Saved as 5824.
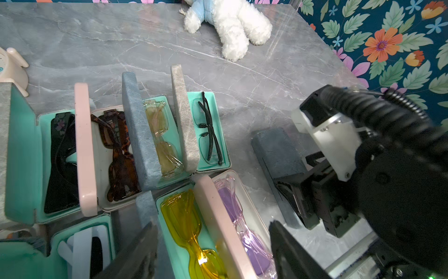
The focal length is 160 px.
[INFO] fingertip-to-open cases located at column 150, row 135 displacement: Left by 3 in / up by 0 in / forward by 5 in
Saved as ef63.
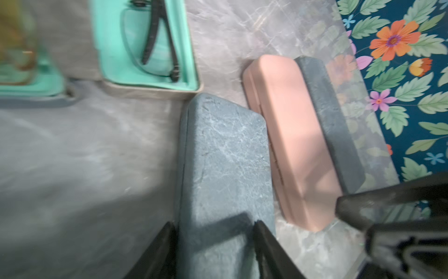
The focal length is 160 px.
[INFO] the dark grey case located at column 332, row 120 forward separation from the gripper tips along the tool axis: 5 in
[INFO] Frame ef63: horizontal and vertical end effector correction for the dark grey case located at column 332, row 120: Right by 5 in / up by 1 in
